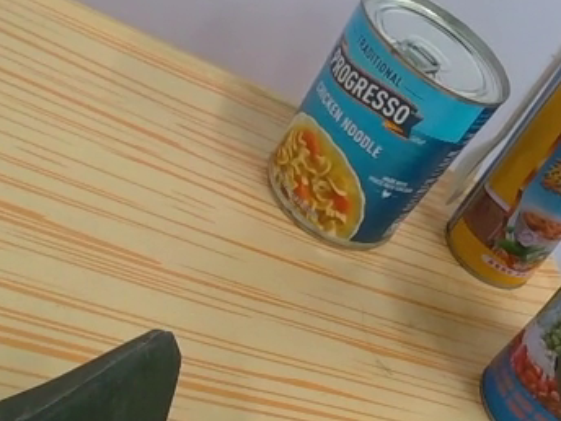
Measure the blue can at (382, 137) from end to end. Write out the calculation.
Physical span ~ 13.3 cm
Endpoints: (326, 239), (451, 15)
Span in pixels = sqrt((451 - 326)**2 + (239 - 15)**2) = 257 px
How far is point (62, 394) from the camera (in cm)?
10.6
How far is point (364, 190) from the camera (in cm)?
31.5
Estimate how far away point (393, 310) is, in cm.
32.8
